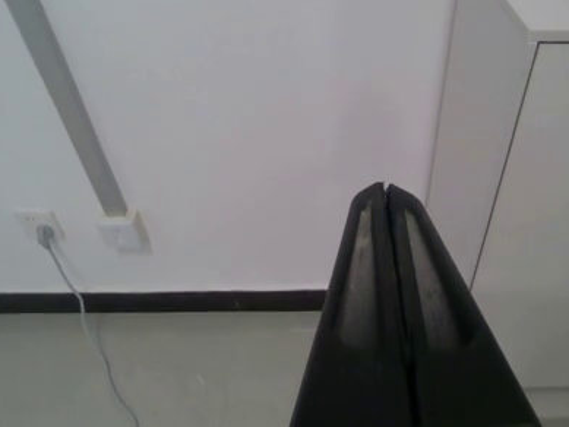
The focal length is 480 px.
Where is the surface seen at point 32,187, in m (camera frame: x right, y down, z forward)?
(-0.480, -0.049, 0.993)

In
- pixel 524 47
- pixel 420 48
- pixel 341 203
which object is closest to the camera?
pixel 524 47

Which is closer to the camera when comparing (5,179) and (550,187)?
(550,187)

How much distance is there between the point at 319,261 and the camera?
1.07m

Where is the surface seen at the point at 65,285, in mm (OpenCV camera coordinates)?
(-511, 171, 1200)

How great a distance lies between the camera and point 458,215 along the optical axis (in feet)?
2.16

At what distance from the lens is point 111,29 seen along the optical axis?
29.71 inches

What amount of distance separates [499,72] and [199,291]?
88.2cm

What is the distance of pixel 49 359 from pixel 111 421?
24.1 cm

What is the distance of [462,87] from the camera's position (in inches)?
24.62

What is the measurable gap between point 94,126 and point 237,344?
575 millimetres

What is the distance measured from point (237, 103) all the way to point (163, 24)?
6.28 inches

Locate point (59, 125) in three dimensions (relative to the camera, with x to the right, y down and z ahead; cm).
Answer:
(-38.2, -15.2, 88.1)

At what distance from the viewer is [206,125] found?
0.85 m

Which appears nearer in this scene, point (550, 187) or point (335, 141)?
point (550, 187)

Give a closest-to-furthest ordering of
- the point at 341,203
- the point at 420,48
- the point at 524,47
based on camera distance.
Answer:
1. the point at 524,47
2. the point at 420,48
3. the point at 341,203

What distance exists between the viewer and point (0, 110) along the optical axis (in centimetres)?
87.6

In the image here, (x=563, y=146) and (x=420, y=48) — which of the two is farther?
(x=420, y=48)

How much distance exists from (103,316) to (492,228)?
40.14 inches

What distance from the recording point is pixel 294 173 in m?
0.91

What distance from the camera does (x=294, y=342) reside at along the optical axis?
1.13m

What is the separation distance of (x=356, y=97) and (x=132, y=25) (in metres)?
0.35

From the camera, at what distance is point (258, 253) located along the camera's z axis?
1.07 metres
